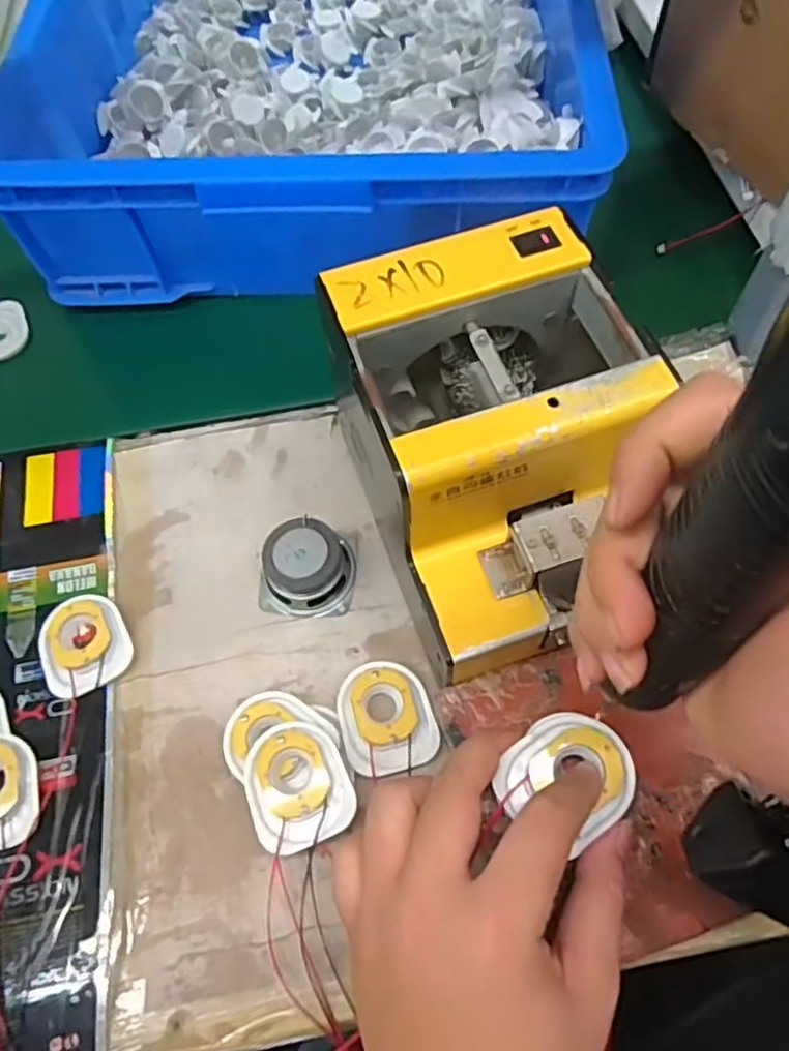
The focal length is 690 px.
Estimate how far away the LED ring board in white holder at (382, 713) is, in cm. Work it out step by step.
Edges: (387, 661), (387, 777)
Real span ≈ 6.2 cm
Span in the image = 777 − 661 = 116 px
Depth = focal length × real span ÷ span in the image = 690 × 6.2 ÷ 116 = 36.9 cm
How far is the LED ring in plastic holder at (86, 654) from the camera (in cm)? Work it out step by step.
Edges: (40, 663), (126, 626)
Real span ≈ 5.4 cm
Span in the image = √((126 − 40)² + (663 − 626)²) = 94 px
Depth = focal length × real span ÷ span in the image = 690 × 5.4 ÷ 94 = 39.6 cm
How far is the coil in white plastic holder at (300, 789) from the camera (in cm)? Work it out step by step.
Edges: (274, 726), (318, 844)
Real span ≈ 6.2 cm
Span in the image = √((318 − 274)² + (844 − 726)²) = 126 px
Depth = focal length × real span ÷ span in the image = 690 × 6.2 ÷ 126 = 34.0 cm
